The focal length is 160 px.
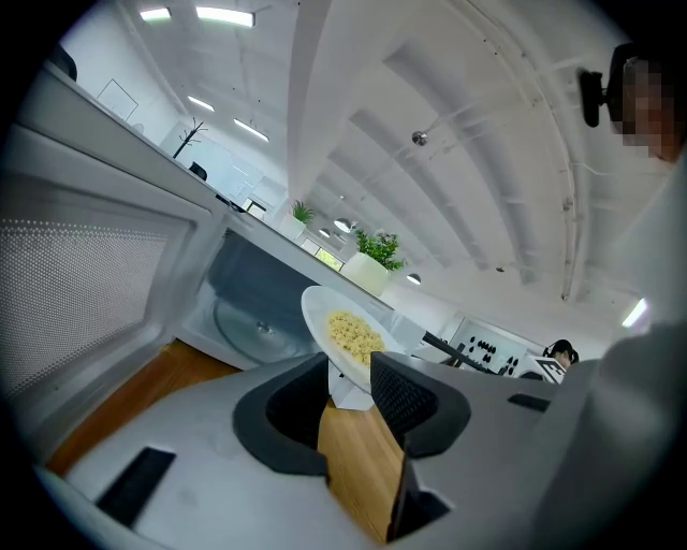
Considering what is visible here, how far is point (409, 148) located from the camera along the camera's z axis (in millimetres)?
2418

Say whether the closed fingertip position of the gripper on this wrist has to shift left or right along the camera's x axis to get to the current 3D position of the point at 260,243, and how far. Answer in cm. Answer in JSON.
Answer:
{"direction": "left", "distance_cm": 12.6}

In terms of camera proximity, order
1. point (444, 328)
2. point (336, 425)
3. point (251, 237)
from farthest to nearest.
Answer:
point (444, 328) → point (336, 425) → point (251, 237)

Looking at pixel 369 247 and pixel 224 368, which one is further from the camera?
pixel 369 247

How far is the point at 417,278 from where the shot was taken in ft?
16.70

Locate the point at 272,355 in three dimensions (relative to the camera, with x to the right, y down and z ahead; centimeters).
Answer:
(-14.1, 15.5, 28.0)

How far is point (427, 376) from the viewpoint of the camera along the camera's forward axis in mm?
62

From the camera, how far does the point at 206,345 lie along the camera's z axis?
0.686ft

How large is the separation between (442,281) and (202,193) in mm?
6535

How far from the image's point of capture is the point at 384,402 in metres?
0.08

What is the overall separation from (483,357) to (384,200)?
675.8cm

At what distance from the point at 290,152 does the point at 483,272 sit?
19.857 feet

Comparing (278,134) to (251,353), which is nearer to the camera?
(251,353)

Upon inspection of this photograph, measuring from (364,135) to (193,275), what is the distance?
3.71m

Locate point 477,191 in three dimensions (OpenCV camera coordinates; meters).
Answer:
(2.435, -1.536, 2.316)

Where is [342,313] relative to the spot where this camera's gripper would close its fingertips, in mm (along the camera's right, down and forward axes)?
(-10, -17, 43)

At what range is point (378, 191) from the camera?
12.951 feet

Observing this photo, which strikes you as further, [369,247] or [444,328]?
[444,328]

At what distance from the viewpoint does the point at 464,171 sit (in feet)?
7.05

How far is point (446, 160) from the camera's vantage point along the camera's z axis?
2201 millimetres

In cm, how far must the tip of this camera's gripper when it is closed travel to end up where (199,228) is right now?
20.1

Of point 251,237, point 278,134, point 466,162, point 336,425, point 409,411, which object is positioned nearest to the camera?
point 409,411

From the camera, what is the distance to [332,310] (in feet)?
0.48

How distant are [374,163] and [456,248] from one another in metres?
3.29

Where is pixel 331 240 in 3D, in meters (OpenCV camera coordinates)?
(-0.521, -1.288, 5.923)

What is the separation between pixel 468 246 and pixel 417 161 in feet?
9.03

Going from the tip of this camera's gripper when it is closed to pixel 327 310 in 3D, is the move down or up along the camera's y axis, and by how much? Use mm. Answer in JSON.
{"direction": "up", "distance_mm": 20}
